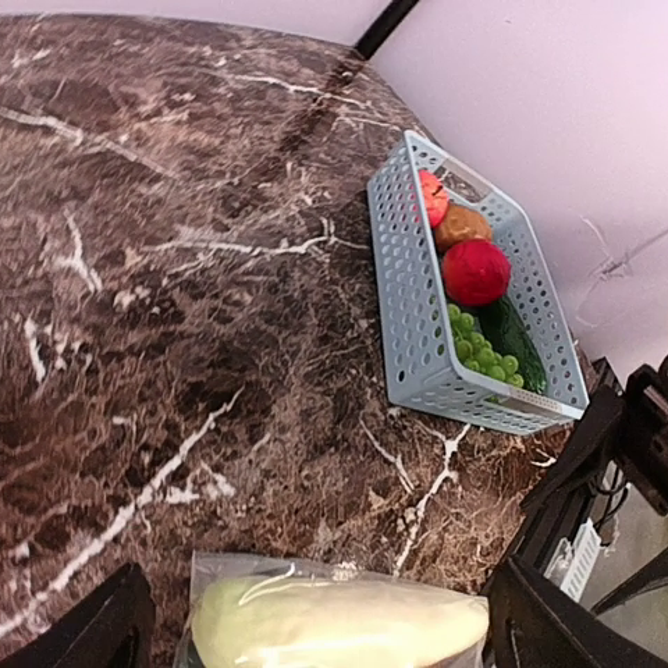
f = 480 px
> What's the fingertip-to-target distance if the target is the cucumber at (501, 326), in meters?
0.443 m.
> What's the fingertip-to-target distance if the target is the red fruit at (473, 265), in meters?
0.409 m.
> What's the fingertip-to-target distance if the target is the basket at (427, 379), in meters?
0.263 m.
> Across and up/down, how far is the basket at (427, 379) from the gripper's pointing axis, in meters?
Right: 0.081 m, then down: 0.080 m.
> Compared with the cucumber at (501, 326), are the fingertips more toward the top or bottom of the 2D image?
Bottom.
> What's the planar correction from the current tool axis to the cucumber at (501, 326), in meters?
Right: 0.197 m, then down: 0.099 m.
